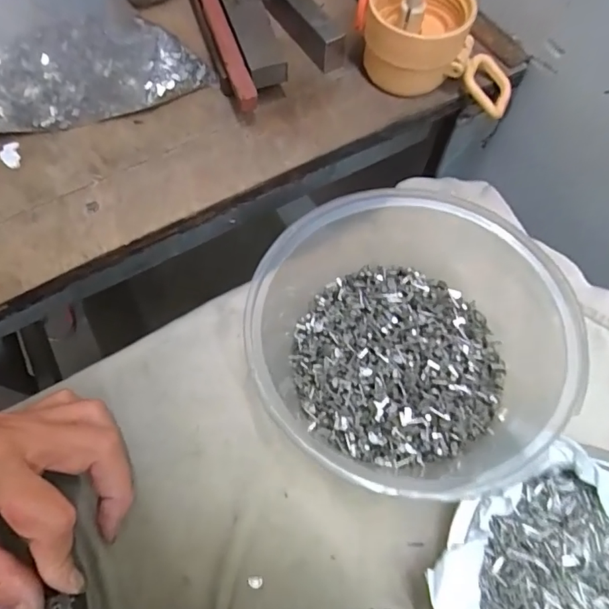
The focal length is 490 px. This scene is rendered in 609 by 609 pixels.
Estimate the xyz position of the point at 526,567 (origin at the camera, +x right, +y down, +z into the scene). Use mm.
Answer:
(103, 123, 233)

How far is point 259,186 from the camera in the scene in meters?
0.301

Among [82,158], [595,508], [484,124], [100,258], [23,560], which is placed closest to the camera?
[23,560]

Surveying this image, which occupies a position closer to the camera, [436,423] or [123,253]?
[436,423]

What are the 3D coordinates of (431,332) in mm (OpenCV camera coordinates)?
(64, 14, 248)

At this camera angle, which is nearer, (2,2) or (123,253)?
(123,253)

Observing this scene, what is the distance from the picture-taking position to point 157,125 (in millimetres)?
318

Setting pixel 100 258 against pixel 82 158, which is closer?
pixel 100 258

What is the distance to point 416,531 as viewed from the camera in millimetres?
244

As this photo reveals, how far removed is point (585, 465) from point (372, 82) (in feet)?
0.857

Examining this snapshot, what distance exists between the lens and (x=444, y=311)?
259 mm

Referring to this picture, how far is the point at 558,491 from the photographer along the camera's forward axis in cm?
24.5

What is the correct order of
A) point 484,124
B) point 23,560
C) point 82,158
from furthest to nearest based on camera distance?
point 484,124, point 82,158, point 23,560

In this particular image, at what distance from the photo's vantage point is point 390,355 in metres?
0.243

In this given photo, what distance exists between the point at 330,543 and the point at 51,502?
129 mm

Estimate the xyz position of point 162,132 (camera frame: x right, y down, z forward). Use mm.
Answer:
(-93, -112, 315)

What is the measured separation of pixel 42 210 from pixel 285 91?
0.172 metres

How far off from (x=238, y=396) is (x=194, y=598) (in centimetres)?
9.8

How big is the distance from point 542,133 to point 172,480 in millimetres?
372

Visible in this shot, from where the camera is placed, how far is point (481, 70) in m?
0.326

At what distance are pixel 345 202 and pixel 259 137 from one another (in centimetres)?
11.2

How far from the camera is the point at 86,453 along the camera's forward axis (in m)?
0.221

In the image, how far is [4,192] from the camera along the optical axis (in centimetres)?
29.6
